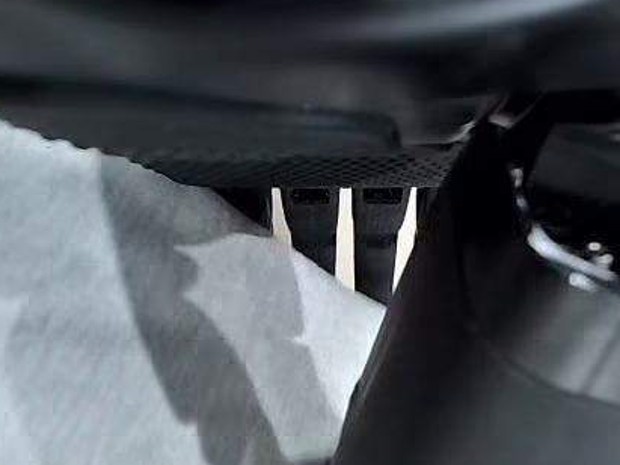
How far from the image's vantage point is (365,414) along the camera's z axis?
0.084 m

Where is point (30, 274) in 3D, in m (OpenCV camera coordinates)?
(-0.070, 0.011, 0.126)

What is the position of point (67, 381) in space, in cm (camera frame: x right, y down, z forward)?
(-5.6, 3.5, 11.5)

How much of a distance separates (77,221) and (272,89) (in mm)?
98

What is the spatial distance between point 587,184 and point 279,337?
0.094 meters

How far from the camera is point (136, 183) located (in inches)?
5.42

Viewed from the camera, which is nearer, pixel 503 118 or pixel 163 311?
pixel 503 118

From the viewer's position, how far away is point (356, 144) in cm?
7.2

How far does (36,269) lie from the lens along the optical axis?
127 millimetres

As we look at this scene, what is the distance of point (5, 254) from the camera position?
0.128 meters

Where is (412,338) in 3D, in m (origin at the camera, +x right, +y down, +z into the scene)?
(0.017, 0.017, 0.073)

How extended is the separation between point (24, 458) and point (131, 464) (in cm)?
2.2

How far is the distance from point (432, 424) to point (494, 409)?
0.038 feet

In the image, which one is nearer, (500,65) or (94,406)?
(500,65)

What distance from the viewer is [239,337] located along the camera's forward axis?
12.8cm

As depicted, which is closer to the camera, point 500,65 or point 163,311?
point 500,65

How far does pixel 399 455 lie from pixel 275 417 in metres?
0.056

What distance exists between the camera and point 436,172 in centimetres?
8.9

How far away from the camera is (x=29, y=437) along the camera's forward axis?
0.358ft

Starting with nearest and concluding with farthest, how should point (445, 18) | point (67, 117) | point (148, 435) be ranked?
point (445, 18), point (67, 117), point (148, 435)

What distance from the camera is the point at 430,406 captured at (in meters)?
0.068

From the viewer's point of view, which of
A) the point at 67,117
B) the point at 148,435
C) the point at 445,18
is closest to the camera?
the point at 445,18

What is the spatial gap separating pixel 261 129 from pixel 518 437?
5.6cm
